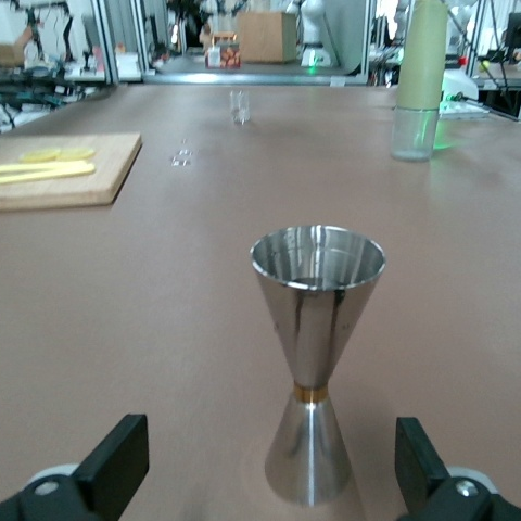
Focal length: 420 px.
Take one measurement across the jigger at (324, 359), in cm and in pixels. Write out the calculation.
Actual span ≈ 12.3 cm
Endpoints: (315, 226), (334, 500)
Span in pixels = √((334 − 315)² + (500 − 226)²) = 275 px
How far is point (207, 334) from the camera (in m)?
0.29
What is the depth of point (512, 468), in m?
0.20
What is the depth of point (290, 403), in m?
0.20
